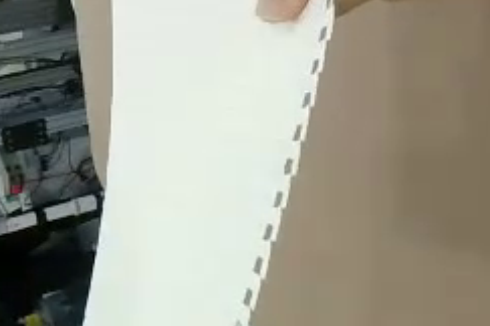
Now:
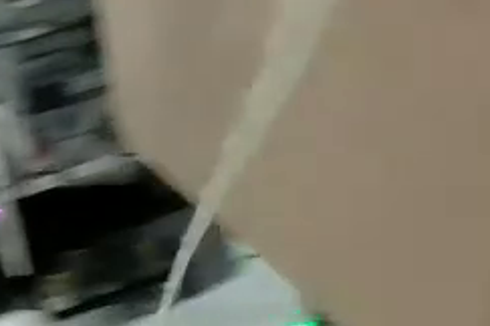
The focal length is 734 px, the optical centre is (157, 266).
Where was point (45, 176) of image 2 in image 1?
[19, 215]
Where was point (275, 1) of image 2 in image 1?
hidden
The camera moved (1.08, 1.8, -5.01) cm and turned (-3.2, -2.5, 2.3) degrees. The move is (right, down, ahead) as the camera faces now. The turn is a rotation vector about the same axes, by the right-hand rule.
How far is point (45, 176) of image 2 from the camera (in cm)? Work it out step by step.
In image 1: (19, 215)
Lens distortion: small
Without the rotation = (19, 215) rotated by (3.2, 2.5, -2.3) degrees = (49, 179)
Parallax in x = 49 − 45 = 4 px, too small to triangulate
Estimated depth ≈ 232.5 cm
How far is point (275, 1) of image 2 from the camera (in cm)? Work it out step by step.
In image 1: hidden, so can't triangulate
Estimated depth ≈ 51.0 cm
